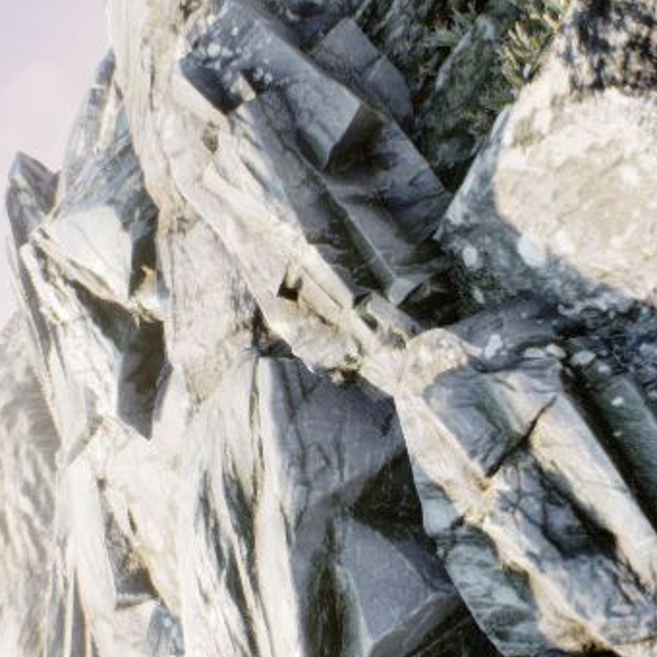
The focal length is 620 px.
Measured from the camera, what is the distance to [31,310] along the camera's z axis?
61.4ft

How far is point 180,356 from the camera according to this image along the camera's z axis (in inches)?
389

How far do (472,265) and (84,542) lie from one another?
14141 mm

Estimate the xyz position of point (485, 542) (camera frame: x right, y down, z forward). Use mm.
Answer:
(1387, 1910, 5315)

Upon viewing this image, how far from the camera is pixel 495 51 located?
17.8 feet

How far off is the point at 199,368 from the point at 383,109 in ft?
16.2

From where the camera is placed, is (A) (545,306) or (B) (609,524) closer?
(B) (609,524)

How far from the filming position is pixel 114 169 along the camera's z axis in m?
12.2

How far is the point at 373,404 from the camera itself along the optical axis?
712 centimetres

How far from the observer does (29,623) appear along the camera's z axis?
21692 mm

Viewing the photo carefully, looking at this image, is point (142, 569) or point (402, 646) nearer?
point (402, 646)

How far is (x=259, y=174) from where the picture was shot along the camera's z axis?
607 cm

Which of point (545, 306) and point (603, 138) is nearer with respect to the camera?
point (603, 138)

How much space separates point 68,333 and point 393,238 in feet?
30.1

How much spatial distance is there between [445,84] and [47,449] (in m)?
26.3

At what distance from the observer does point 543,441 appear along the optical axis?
15.8ft

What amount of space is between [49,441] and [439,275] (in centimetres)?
2682

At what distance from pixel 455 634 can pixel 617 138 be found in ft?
15.2

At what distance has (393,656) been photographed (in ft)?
18.3

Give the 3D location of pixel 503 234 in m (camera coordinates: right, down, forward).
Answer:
(1.49, -0.75, 5.58)

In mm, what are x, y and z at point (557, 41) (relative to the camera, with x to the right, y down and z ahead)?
(1628, -2004, 4916)

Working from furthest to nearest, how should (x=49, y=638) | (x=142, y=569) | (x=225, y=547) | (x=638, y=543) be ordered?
(x=49, y=638), (x=142, y=569), (x=225, y=547), (x=638, y=543)

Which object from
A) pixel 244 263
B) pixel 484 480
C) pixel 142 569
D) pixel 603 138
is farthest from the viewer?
pixel 142 569
